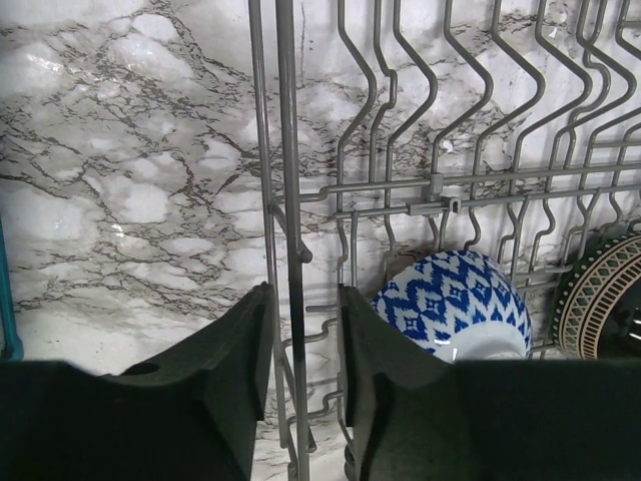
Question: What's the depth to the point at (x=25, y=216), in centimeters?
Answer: 18.6

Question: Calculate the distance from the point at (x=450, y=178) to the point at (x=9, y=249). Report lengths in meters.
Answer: 0.240

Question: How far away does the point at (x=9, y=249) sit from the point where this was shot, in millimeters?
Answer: 189

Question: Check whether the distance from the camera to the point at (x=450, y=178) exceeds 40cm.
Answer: no

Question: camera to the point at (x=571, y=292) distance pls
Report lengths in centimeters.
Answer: 27.5

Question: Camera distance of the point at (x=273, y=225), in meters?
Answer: 0.222

